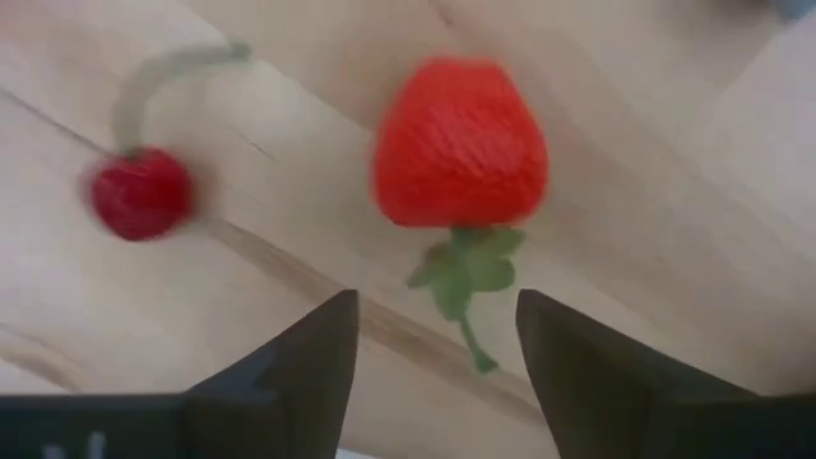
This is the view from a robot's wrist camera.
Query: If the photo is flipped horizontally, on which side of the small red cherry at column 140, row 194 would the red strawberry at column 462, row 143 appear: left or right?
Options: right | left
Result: left
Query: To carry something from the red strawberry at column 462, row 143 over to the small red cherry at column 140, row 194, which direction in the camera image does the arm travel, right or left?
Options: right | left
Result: left
